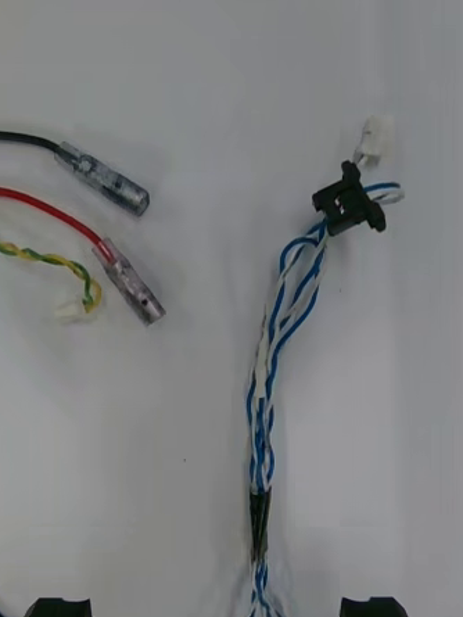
Operator: Tell me the distance from the viewpoint to the point at x=135, y=2. Measure in inches.
Robot: ~4.6 in
Operator: Tell me the distance from the viewpoint to the point at x=318, y=599. Measure in inches.
Robot: ~6.0 in
Operator: Tell me the distance from the viewpoint to the point at x=38, y=441. Measure in inches.
Robot: ~5.7 in
Operator: Tell me the distance from the viewpoint to the point at x=71, y=137. Measure in inches.
Robot: ~4.9 in
Operator: Tell me the distance from the viewpoint to the point at x=129, y=57. Measure in inches.
Robot: ~4.7 in
